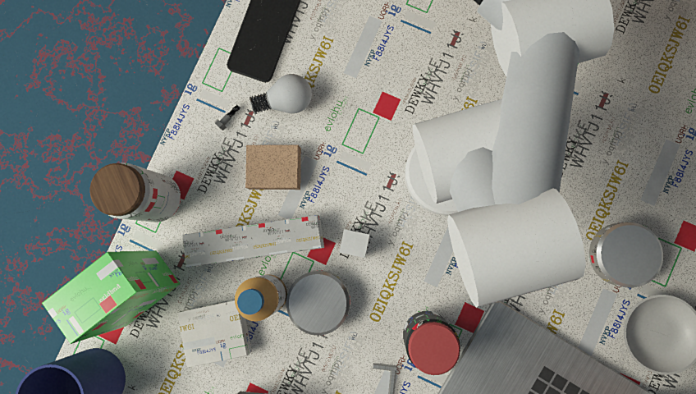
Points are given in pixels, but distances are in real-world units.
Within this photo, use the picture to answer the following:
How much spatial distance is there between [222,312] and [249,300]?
10.3cm

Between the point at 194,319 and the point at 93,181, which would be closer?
the point at 93,181

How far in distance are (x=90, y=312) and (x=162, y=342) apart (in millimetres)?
160

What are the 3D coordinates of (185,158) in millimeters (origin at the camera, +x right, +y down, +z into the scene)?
(-234, -55, 811)

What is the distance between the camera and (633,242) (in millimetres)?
733

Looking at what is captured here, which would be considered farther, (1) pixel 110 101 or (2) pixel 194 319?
(1) pixel 110 101

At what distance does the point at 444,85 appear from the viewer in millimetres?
800

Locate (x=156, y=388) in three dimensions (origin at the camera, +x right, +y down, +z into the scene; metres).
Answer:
(-0.267, 0.267, 0.785)

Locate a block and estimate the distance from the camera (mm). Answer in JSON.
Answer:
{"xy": [354, 243], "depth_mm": 745}

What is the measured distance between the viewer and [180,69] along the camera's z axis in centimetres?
154.0

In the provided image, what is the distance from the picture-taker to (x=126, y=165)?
678mm

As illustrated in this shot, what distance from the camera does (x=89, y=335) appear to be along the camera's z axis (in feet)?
2.233

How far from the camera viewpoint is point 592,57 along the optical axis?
589mm

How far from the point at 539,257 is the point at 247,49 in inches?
20.68

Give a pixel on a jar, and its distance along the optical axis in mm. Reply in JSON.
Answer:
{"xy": [135, 193], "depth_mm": 673}

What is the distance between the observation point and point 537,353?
0.750 meters

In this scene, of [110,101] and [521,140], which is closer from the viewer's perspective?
[521,140]

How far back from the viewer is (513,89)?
0.552m

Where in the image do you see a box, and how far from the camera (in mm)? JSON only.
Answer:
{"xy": [213, 333], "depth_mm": 758}

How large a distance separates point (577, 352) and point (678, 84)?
395 mm
